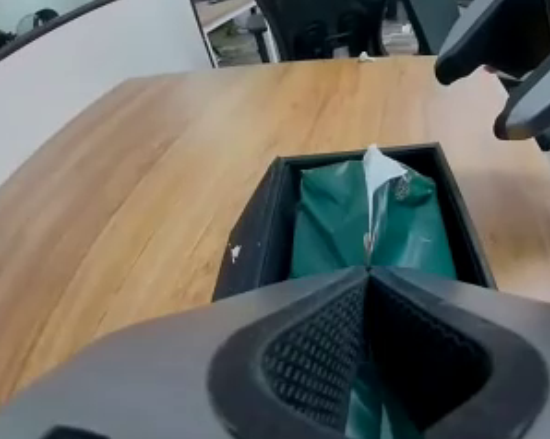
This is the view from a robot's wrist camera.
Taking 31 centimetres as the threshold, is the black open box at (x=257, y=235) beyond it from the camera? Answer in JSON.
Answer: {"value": false}
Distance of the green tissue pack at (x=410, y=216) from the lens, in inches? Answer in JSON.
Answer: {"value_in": 5.3}
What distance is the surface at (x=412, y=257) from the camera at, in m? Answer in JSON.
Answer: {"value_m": 0.127}
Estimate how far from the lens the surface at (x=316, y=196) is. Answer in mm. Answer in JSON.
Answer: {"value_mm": 151}
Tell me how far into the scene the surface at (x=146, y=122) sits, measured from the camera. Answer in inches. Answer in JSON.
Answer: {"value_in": 21.6}
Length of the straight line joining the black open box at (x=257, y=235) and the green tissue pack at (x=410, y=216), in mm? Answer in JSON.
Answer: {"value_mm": 91}
